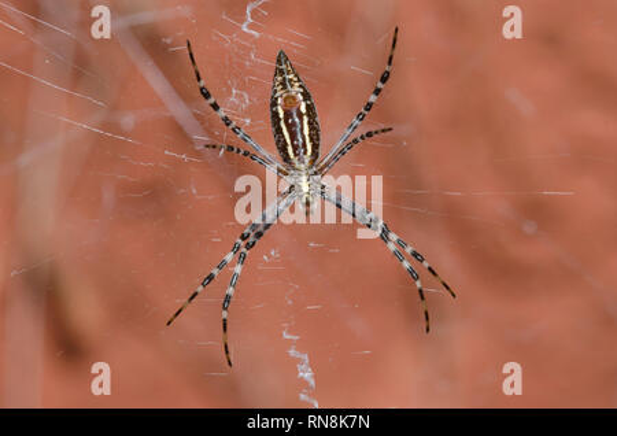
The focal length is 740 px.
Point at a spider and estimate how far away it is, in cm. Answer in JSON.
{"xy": [299, 173], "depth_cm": 11.5}
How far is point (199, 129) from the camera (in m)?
0.110
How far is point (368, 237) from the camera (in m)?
0.113
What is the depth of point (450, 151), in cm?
10.9
